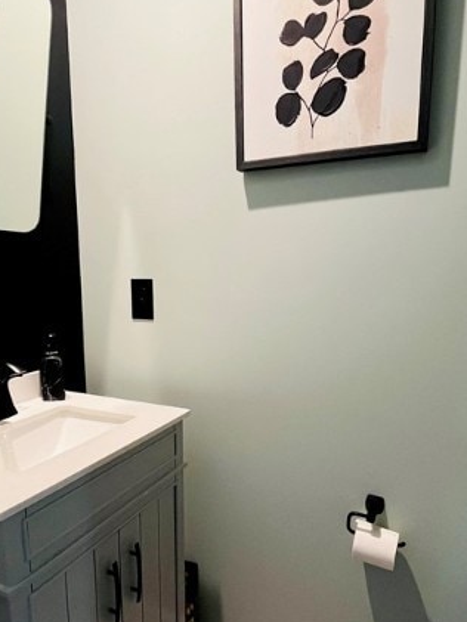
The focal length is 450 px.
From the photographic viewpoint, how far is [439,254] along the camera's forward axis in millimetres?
1122

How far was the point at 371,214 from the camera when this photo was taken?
1.19m

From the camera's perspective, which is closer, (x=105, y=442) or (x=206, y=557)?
(x=105, y=442)

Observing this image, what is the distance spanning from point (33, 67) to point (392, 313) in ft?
4.19

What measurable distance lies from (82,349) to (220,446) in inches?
24.3

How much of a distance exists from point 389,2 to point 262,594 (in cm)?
166

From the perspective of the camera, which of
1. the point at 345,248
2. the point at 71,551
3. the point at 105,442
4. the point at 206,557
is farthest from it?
the point at 206,557

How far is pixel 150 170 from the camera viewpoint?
4.71 feet

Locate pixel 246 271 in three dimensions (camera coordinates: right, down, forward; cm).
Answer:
(3, -11, 133)

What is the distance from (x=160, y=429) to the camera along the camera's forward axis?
110cm

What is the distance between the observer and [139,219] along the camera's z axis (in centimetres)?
146

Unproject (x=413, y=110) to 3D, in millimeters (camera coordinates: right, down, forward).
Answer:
(411, -452, 1104)

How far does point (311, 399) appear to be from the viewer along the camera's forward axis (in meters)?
1.28

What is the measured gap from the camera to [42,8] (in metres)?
1.44

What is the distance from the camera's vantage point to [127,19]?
4.70 ft

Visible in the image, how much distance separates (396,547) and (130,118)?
1.47 m

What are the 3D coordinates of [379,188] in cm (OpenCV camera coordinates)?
(36, -30, 117)

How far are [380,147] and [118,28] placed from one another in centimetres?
90

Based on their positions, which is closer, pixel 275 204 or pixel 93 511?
pixel 93 511

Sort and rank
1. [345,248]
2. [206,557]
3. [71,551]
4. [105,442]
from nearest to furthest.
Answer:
[71,551] → [105,442] → [345,248] → [206,557]

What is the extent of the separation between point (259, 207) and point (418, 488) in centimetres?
88

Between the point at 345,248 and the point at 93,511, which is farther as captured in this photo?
the point at 345,248

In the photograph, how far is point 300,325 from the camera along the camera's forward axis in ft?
4.19
